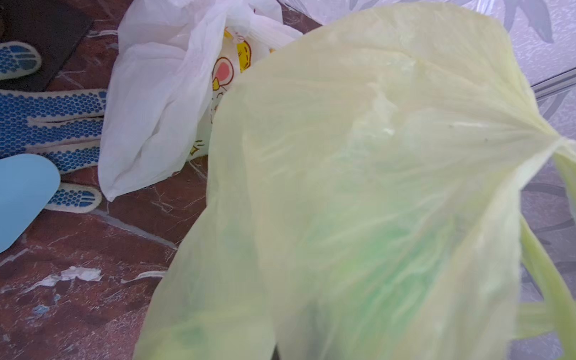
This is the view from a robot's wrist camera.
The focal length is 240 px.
point [545, 31] depth from viewpoint: 19.7 inches
point [120, 74] or point [147, 267] nearer camera: Point [120, 74]
dist point [545, 31] to point [120, 74]: 32.5 inches
distance camera to point [180, 52]: 7.8 inches
